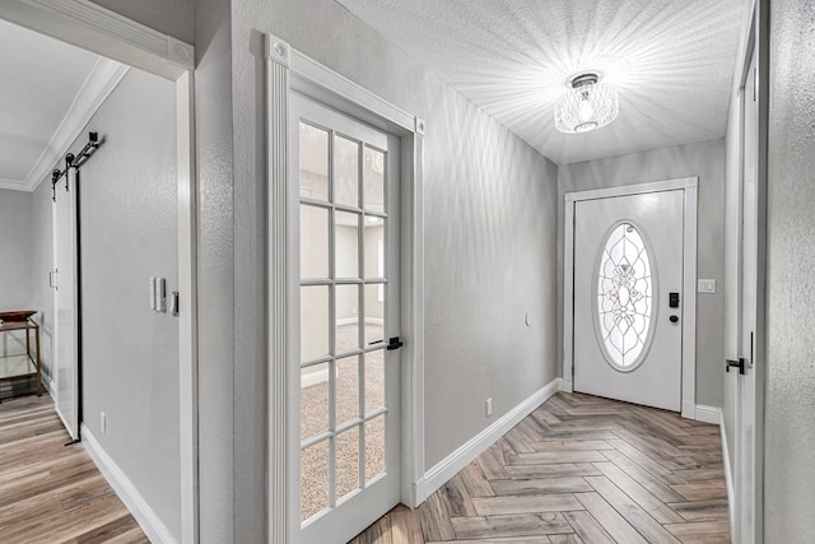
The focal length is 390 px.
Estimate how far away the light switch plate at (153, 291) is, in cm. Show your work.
Edge pixels: (152, 276), (153, 309)
True span ≈ 15.5 cm
Apparent span = sqrt((153 - 152)^2 + (309 - 276)^2) = 33 px
Depth = focal length * true span / apparent span = 390 * 15.5 / 33 = 183.2 cm
